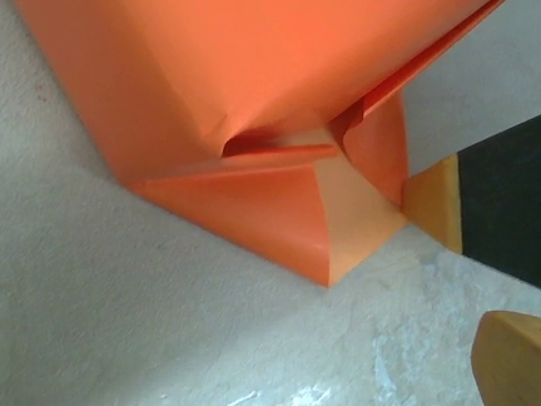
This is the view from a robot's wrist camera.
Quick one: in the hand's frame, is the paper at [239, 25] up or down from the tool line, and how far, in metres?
Up 0.051 m
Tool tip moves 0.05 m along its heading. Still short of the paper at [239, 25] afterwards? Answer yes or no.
No
